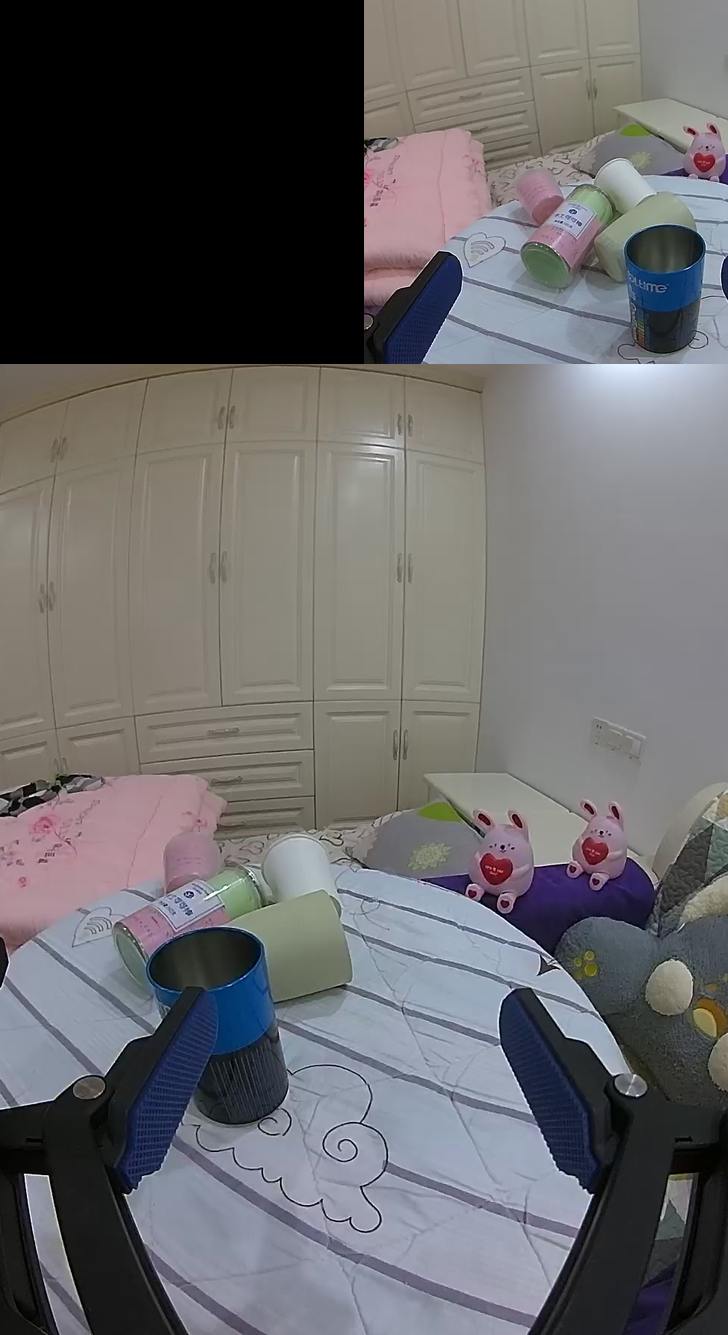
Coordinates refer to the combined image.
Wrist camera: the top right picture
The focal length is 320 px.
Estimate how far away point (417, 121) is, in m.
1.734
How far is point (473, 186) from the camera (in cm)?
103.3
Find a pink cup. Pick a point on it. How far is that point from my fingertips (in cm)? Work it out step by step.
Where the fingertips would meet: pixel (588, 245), depth ≈ 13.1 cm
Pink cup: pixel (537, 191), depth ≈ 44.4 cm
Ahead = object depth - fingertip depth = 44.4 - 13.1 = 31.3 cm
Right of the fingertips ≈ -7.2 cm
Down from the fingertips ≈ 0.6 cm
Distance = sqrt(ahead^2 + right^2 + down^2) = sqrt(31.3^2 + (-7.2)^2 + 0.6^2) = 32.1 cm
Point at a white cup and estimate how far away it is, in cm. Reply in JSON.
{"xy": [624, 179], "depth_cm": 43.9}
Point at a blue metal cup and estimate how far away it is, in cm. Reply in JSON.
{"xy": [664, 287], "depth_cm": 22.0}
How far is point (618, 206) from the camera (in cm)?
42.6
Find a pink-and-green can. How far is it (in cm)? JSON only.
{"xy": [568, 238], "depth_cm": 33.6}
